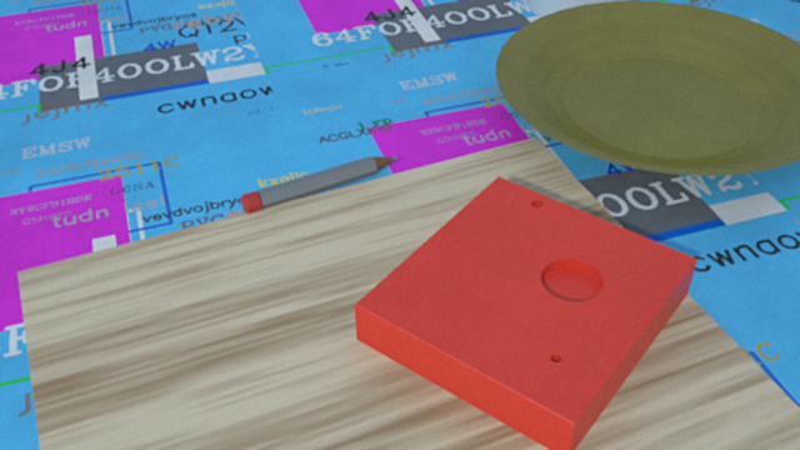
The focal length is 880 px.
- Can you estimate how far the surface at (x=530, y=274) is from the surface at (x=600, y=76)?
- 206 millimetres
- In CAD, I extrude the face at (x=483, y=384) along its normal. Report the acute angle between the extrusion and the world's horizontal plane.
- 0°
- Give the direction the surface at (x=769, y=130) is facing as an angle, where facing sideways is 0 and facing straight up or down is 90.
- 67°
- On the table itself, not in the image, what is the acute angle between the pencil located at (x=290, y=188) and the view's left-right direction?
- 27°
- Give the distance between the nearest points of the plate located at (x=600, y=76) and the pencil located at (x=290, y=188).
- 67 millimetres
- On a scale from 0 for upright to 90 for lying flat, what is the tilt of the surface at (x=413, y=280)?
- 90°
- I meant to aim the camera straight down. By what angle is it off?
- 50°
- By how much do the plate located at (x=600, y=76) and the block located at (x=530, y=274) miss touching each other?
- 39 millimetres
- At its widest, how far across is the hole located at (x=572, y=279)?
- 26 millimetres
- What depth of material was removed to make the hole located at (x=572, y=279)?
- 5 millimetres
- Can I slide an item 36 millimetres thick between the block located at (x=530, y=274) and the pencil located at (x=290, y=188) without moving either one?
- yep
